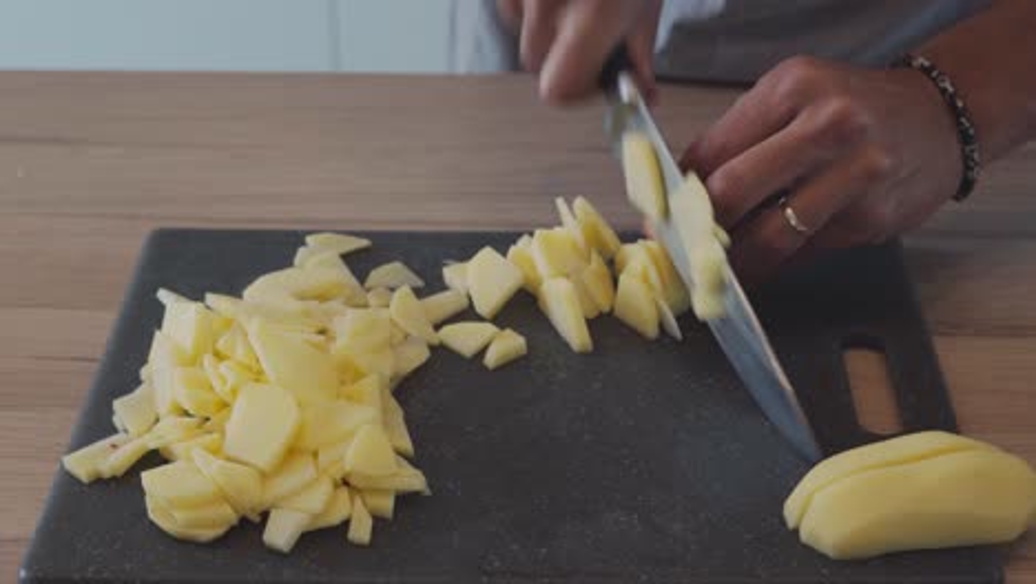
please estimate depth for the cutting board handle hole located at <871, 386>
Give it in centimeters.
96.5 centimeters

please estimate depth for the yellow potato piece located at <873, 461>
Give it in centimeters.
86.8 centimeters

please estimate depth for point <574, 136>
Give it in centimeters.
115.6 centimeters

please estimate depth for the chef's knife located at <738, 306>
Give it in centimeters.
90.6 centimeters

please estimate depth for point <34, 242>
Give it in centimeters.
105.7 centimeters

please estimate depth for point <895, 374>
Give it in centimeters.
96.1 centimeters

